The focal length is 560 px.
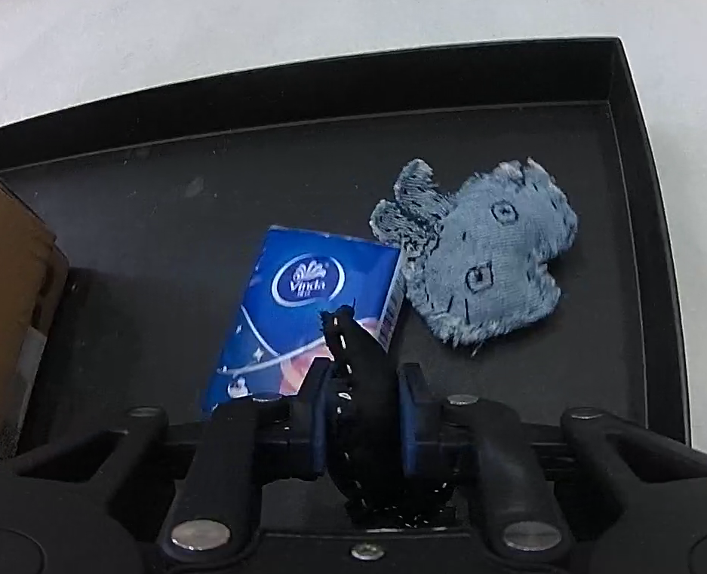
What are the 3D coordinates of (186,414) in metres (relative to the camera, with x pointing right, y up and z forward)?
(-0.061, -0.048, 0.198)

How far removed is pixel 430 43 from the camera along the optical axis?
0.896 feet

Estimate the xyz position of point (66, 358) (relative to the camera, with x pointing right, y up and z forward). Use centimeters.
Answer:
(-12.7, -3.4, 22.7)

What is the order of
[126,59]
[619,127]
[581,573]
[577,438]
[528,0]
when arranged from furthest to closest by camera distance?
[126,59] > [528,0] > [619,127] > [577,438] > [581,573]

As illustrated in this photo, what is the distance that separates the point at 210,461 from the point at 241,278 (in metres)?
0.147

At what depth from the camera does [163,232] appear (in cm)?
24.3

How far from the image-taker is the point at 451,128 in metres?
0.223

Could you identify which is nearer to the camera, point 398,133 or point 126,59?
point 398,133

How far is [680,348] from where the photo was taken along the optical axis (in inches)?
5.45

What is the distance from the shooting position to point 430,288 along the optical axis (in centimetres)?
17.5

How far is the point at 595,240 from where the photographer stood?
182 mm

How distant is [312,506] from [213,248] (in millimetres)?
119

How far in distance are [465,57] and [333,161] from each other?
7.0 cm

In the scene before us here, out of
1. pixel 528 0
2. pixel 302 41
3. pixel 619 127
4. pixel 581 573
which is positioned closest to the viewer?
pixel 581 573

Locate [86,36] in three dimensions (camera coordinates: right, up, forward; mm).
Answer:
(-225, 204, 398)

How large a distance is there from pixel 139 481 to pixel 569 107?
8.15 inches

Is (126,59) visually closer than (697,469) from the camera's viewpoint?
No

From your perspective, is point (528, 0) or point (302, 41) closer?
point (528, 0)

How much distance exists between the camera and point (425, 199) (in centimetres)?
19.5

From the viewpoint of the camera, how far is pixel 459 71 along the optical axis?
21.3cm

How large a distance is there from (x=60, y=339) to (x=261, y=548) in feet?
0.702

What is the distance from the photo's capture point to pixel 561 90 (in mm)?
209

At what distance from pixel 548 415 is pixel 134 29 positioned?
1.277 ft
